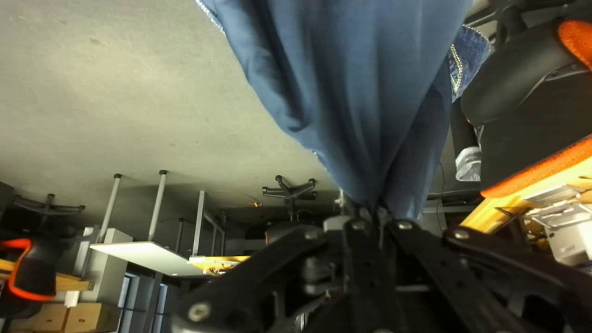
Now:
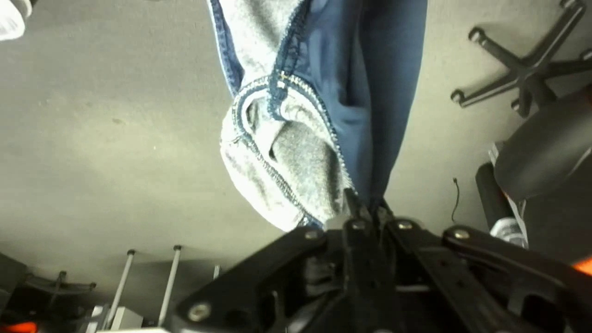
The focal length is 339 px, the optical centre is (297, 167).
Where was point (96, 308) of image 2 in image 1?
[87, 229]
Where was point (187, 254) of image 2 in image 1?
[173, 179]
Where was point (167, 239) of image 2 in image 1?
[152, 164]
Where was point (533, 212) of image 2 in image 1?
[489, 134]
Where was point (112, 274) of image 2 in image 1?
[100, 196]
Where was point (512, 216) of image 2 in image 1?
[476, 145]
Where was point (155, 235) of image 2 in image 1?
[140, 160]
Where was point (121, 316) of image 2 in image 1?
[112, 234]
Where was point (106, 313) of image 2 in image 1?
[97, 232]
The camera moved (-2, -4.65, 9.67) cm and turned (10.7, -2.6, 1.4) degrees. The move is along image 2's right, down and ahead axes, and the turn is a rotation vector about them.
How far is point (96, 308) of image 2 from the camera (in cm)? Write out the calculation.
In image 1: (87, 229)
Lens distortion: small
Without the rotation = (87, 229) rotated by (-10.7, 2.6, -1.4) degrees = (99, 300)
Shift in y = 300 - 308 = -8 px, too small to triangulate
Estimated depth ≈ 394.0 cm
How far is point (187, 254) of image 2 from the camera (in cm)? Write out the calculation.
In image 1: (173, 179)
Lens distortion: small
Without the rotation = (173, 179) rotated by (-10.7, 2.6, -1.4) degrees = (188, 246)
Shift in y = 246 - 254 = -8 px, too small to triangulate
Estimated depth ≈ 315.9 cm
